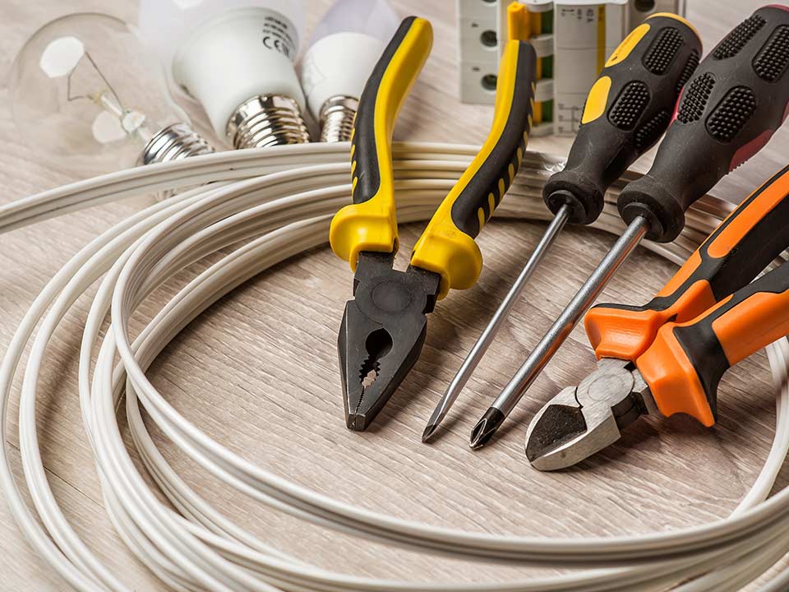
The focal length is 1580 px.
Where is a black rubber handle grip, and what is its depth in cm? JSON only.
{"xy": [482, 178], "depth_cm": 53.2}
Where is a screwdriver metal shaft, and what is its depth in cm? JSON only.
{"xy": [496, 323], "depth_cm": 51.3}
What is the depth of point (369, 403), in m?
0.493
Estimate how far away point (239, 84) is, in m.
0.604
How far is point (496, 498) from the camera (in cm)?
48.6
